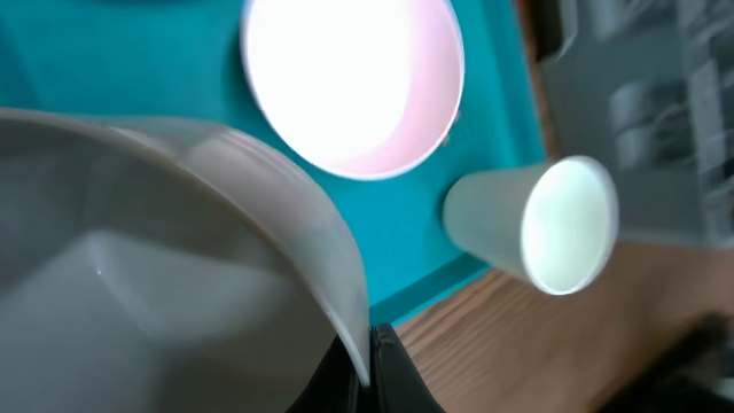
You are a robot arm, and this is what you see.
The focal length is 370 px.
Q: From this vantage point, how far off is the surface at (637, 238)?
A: approximately 11.8in
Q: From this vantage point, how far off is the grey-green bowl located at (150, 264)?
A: approximately 5.0in
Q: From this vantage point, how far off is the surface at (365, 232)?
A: approximately 9.9in
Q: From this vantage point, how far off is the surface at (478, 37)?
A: approximately 10.8in
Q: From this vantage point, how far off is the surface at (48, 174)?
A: approximately 4.0in
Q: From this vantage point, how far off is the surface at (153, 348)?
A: approximately 5.1in
